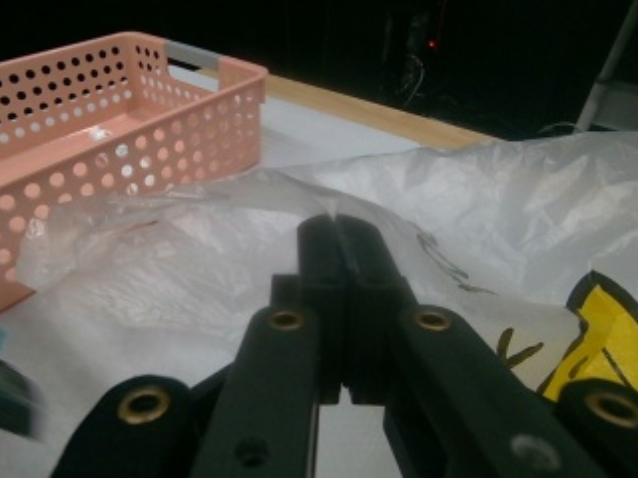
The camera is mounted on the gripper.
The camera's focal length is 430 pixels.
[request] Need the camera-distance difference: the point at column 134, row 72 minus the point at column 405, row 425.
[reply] ~396mm
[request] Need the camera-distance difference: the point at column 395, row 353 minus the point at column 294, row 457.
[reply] ~24mm
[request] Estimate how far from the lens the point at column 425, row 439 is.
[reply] ~63mm
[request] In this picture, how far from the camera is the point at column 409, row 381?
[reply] ~64mm
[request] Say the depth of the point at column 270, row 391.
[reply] ~54mm
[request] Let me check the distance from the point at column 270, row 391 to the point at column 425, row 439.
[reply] ~25mm
